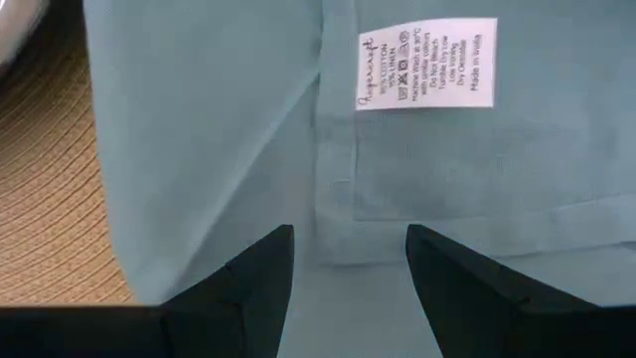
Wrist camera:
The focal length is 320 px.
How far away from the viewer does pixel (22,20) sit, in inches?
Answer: 4.3 inches.
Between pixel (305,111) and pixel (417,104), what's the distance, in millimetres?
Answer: 41 millimetres.
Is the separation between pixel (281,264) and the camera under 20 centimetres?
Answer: Yes.
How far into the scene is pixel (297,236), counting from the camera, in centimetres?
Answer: 12.0 centimetres.
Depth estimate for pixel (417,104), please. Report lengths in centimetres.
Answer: 11.8 centimetres.
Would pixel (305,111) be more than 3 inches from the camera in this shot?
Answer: Yes.
